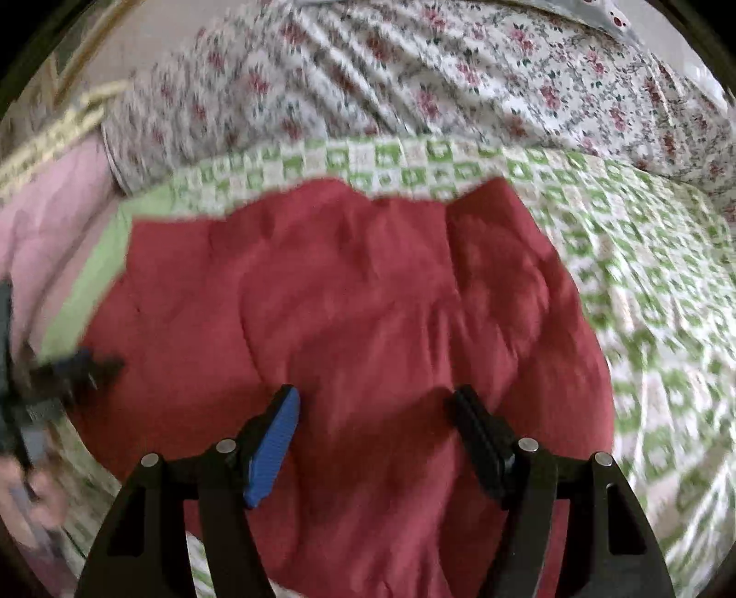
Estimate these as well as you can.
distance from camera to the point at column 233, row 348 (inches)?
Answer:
Maybe 5.5 inches.
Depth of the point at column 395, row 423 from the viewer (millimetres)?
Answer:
Around 110 millimetres.
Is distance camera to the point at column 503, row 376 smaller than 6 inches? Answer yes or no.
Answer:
Yes.
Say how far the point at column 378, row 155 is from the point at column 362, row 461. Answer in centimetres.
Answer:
Best guess: 42.4 centimetres.
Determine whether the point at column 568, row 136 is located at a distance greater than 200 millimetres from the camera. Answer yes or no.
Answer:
Yes.
